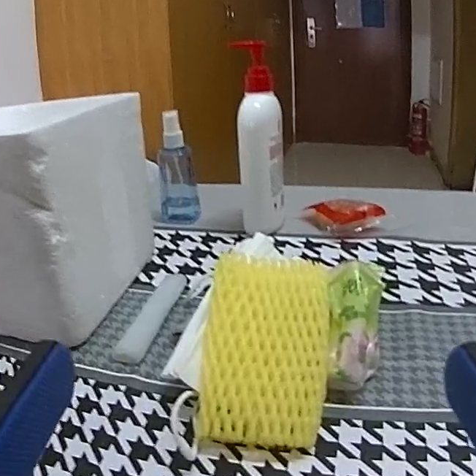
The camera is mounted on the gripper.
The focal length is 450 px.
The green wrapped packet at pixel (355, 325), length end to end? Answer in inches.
3.1 in.
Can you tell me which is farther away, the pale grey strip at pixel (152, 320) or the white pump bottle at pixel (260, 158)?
The white pump bottle.
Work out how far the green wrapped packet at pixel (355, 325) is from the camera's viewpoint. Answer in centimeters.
25.0 cm.
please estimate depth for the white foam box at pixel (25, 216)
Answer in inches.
10.2 in.
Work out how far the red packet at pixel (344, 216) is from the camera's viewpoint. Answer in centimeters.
45.7 cm.
